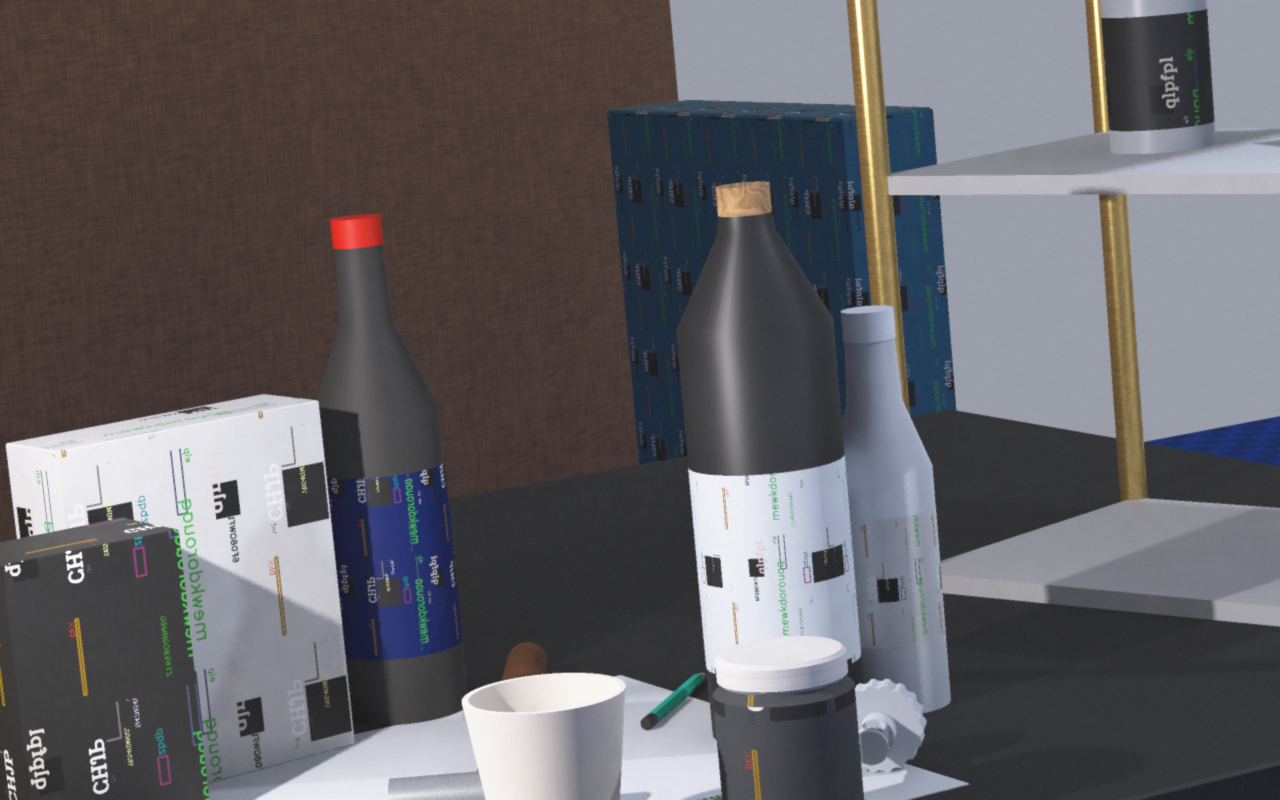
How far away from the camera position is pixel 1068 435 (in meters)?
2.828

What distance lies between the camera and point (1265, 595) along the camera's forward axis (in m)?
2.123

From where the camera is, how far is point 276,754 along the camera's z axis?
1.974 meters

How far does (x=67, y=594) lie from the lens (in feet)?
5.914

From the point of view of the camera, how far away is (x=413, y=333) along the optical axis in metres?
6.286

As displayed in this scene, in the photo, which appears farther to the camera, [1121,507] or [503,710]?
[1121,507]

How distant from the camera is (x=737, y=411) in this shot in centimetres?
188.3

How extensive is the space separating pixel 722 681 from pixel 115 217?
13.152 feet

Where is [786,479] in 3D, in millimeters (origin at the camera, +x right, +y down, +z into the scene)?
(81, 44, 1887)

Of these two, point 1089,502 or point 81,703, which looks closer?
point 81,703

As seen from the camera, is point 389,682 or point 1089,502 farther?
point 1089,502

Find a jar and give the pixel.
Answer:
(787, 721)

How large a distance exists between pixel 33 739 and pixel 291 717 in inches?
8.49

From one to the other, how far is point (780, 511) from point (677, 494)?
2.740 ft

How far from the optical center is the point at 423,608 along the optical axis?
2.039 metres

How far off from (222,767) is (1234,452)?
18.518 ft

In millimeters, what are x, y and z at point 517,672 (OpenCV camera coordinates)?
(-73, 162, 2040)

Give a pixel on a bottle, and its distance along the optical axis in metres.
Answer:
(891, 518), 1.941 metres

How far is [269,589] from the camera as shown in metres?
1.964
